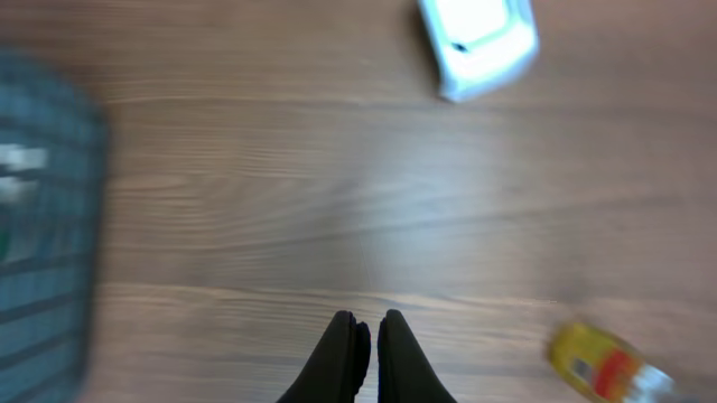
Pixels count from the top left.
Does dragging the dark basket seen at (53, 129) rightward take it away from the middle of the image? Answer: no
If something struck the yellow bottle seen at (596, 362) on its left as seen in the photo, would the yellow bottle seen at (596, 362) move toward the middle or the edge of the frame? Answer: the edge
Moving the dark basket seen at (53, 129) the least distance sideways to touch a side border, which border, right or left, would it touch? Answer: left
